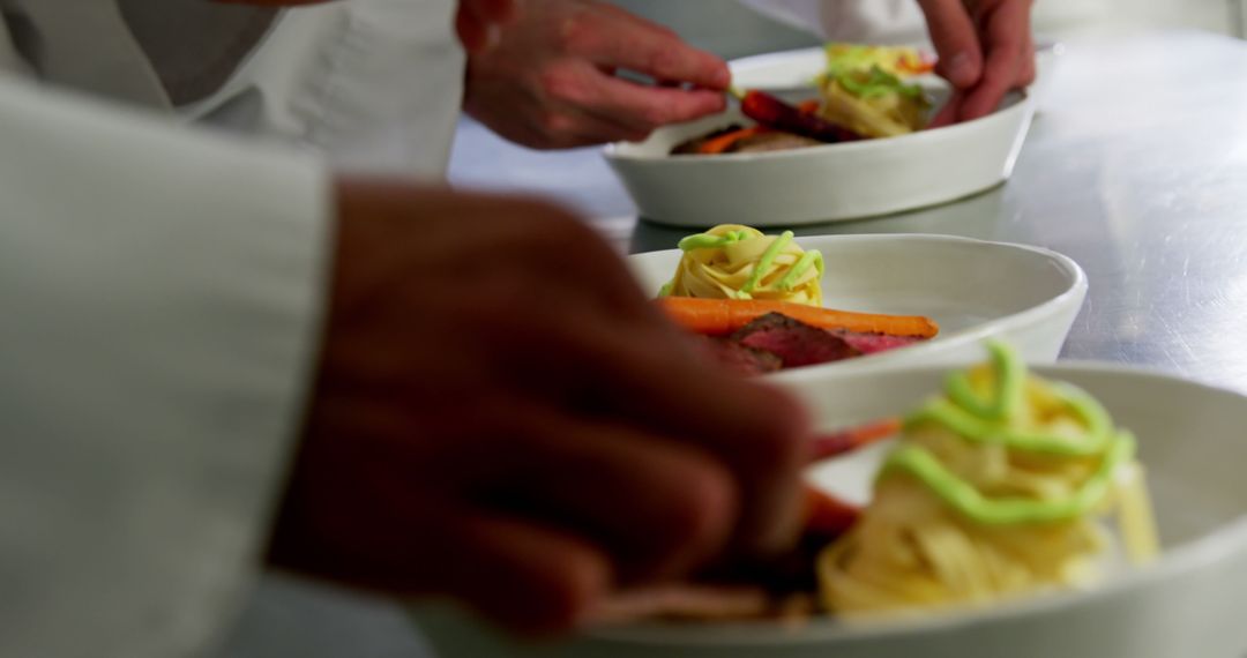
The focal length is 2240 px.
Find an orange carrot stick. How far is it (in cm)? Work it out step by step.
Position in the image: (807, 314)
Endpoints: (663, 309), (936, 327)
Span in pixels = √((936 - 663)² + (327 - 309)²) = 274 px
Real span ≈ 13.2 cm
Distance from the camera = focal length × real span / span in pixels = 2240 × 13.2 / 274 = 107.9 cm
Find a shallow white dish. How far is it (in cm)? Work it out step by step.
Position in the image: (935, 291)
Endpoints: (633, 271), (1081, 306)
Span in pixels = √((1081 - 633)² + (306 - 271)²) = 449 px
Real span ≈ 22.6 cm
Distance from the camera = focal length × real span / span in pixels = 2240 × 22.6 / 449 = 112.7 cm
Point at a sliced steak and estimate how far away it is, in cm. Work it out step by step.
Position in the image: (793, 341)
Endpoints: (736, 331), (859, 354)
Span in pixels = √((859 - 736)² + (354 - 331)²) = 125 px
Real span ≈ 5.6 cm
Distance from the camera = focal length × real span / span in pixels = 2240 × 5.6 / 125 = 100.4 cm
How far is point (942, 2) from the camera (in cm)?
154.9
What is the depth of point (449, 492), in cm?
63.3
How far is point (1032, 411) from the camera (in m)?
0.756
